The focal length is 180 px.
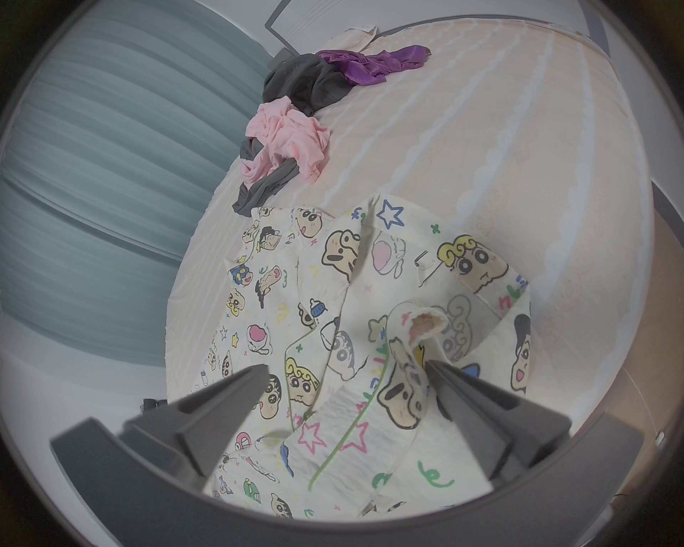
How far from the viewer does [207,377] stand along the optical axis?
305mm

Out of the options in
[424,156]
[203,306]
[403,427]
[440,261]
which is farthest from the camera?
[203,306]

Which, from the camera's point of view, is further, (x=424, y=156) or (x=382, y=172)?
(x=382, y=172)

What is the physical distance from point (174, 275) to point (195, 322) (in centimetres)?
127.1

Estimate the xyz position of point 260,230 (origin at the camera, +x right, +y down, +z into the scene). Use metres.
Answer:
(-0.134, -0.072, 0.286)

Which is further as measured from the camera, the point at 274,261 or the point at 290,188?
the point at 290,188

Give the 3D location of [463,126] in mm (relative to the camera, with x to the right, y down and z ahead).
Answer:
(129, -155, 139)

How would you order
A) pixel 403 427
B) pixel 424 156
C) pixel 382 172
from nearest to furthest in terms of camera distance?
1. pixel 403 427
2. pixel 424 156
3. pixel 382 172

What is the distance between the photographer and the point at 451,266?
0.114 metres

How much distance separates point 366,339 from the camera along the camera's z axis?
0.465ft

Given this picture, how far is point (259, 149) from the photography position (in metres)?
0.316

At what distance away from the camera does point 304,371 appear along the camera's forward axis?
0.517 feet

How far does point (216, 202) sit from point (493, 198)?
102.4cm

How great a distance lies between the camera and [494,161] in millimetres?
115

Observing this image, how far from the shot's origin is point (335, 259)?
16.2 centimetres

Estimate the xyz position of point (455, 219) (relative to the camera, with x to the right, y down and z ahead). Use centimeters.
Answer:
(8.9, -4.3, 12.7)

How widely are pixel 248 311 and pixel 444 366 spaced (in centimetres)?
25.5

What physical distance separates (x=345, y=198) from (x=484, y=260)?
0.525 feet

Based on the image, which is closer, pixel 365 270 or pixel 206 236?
pixel 365 270

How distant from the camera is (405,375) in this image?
0.091 m

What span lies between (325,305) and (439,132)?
21.9cm

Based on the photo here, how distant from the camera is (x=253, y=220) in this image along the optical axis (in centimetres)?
33.4

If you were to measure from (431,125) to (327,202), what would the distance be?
6.26 inches
